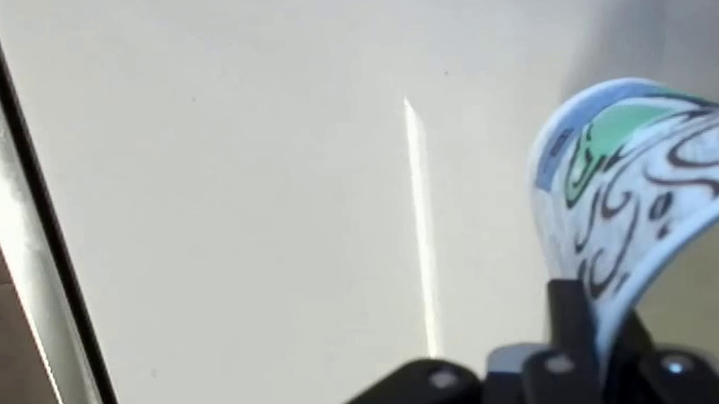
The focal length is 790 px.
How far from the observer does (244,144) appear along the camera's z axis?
0.265 meters

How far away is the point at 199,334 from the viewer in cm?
29.1

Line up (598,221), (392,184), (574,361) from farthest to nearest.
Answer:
1. (392,184)
2. (598,221)
3. (574,361)

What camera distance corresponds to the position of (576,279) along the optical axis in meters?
0.163

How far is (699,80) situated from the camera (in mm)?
269

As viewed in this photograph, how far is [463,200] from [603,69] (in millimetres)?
65

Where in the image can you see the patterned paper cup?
(670, 171)

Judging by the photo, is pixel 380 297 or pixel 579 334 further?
pixel 380 297

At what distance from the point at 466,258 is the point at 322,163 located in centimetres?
6.4

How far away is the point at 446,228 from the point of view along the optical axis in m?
0.283

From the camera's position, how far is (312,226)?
10.95 inches

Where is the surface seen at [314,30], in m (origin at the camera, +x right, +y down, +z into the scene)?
(-0.014, -0.053, 0.253)

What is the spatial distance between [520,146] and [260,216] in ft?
0.306

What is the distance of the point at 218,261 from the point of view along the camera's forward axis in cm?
28.0

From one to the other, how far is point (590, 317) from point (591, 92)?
0.315ft

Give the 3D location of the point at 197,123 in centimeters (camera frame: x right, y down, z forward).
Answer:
(-5.1, -2.5, 26.2)

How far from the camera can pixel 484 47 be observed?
0.851 feet

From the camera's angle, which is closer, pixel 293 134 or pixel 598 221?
pixel 598 221
